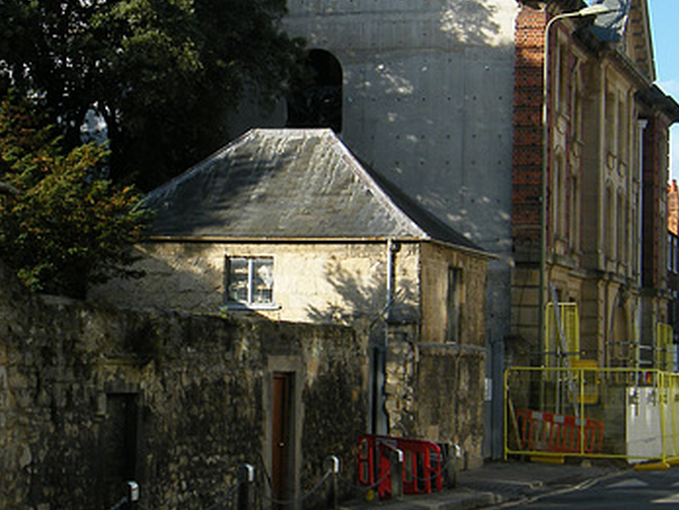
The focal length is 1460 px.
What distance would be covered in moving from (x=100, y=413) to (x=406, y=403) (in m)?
11.9

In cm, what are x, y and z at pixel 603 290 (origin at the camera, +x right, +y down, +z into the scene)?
(816, 108, 4595)

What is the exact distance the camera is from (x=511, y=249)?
3834 cm

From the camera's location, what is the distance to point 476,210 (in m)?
38.8

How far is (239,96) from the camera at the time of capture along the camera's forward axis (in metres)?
34.3

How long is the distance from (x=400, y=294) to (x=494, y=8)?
1389 centimetres

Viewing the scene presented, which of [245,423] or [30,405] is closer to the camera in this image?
[30,405]

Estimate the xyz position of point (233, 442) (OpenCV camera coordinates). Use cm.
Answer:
(-135, 240, 1876)

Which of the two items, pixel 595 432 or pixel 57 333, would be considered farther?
pixel 595 432

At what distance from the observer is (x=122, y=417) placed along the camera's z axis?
53.4 feet

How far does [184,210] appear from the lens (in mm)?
29148

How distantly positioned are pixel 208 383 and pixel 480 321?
14462 millimetres

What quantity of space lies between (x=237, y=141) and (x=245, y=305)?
432cm

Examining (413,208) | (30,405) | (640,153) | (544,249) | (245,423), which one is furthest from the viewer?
(640,153)

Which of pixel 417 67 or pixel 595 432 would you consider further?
pixel 417 67

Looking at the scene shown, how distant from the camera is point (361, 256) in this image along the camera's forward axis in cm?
2779

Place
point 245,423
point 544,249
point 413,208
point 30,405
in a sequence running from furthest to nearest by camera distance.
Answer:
point 544,249 → point 413,208 → point 245,423 → point 30,405

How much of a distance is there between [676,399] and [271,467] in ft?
59.7

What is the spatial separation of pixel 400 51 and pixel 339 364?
18.8 metres

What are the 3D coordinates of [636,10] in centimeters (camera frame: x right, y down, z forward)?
(1024, -845, 5086)

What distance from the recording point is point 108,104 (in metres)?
31.8

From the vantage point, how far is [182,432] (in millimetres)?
17511

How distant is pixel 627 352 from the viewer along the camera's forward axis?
49124 mm
